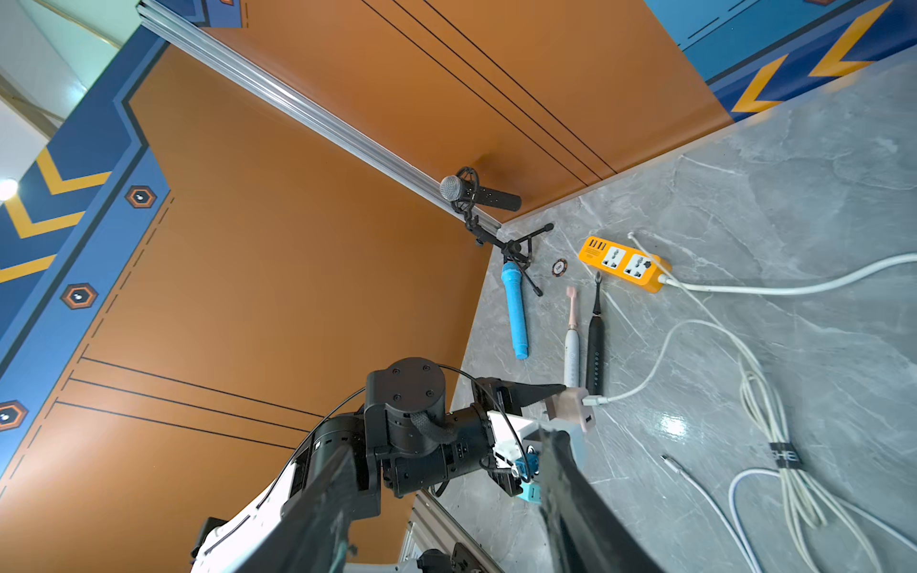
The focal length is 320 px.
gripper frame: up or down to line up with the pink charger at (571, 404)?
down

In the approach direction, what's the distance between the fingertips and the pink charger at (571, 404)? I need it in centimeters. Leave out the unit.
20.2

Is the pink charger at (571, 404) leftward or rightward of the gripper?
right

